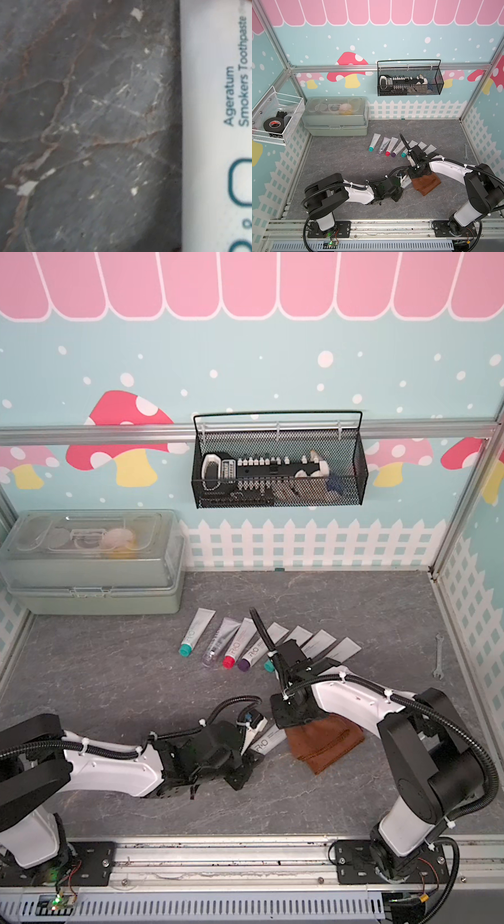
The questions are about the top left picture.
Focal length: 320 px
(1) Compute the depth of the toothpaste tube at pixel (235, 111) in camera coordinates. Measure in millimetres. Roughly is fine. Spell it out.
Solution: eighty-six millimetres
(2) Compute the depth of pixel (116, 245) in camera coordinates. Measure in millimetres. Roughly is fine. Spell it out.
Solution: one hundred six millimetres
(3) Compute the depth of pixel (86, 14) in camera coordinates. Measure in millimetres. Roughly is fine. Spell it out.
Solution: one hundred twenty-two millimetres
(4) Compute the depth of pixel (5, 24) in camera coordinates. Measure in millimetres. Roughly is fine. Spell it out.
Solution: one hundred twenty-five millimetres
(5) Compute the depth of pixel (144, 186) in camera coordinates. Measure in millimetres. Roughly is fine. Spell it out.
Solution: one hundred eight millimetres
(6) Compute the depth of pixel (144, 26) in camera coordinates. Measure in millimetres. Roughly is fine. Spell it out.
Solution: one hundred eighteen millimetres
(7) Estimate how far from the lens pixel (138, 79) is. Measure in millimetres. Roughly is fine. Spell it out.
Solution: one hundred fifteen millimetres
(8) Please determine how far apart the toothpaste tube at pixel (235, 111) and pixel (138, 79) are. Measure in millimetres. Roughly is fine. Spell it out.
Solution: forty millimetres
